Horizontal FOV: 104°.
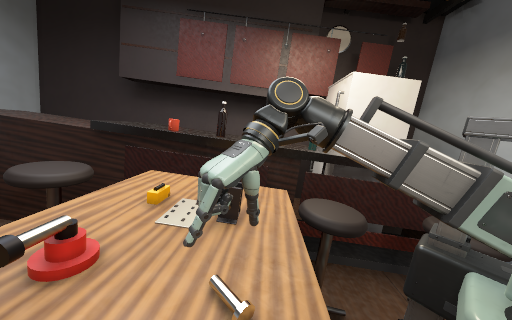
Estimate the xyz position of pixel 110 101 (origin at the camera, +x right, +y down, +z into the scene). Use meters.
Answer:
(-2.527, -1.016, 3.467)

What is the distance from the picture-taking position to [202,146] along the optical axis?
1.629 m

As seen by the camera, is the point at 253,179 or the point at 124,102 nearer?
the point at 253,179

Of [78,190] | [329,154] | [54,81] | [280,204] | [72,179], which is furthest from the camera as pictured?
[54,81]

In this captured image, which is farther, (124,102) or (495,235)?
(124,102)

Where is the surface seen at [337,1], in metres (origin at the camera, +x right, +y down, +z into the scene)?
(1.131, -2.199, 2.769)

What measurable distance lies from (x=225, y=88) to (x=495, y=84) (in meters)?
3.209

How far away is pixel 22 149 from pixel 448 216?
2.686m

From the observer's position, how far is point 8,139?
1698 mm

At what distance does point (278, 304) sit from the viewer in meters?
0.393

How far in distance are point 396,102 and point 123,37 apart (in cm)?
371.1

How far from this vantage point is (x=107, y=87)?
3430mm

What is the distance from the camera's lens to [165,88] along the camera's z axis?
11.114 ft

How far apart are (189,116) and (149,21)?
1420 millimetres

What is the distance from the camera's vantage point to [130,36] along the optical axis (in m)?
2.915

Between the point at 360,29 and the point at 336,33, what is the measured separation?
0.389 metres

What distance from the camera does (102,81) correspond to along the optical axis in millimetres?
3418

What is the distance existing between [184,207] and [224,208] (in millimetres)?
500

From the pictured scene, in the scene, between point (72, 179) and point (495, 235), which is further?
point (72, 179)

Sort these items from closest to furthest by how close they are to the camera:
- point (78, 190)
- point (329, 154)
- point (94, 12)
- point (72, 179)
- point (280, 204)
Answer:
point (280, 204) < point (72, 179) < point (329, 154) < point (78, 190) < point (94, 12)

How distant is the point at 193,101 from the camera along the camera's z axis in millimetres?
3401

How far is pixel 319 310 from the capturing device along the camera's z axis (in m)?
0.392

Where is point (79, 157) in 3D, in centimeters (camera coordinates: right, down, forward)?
(-149.8, -2.1, 169.4)
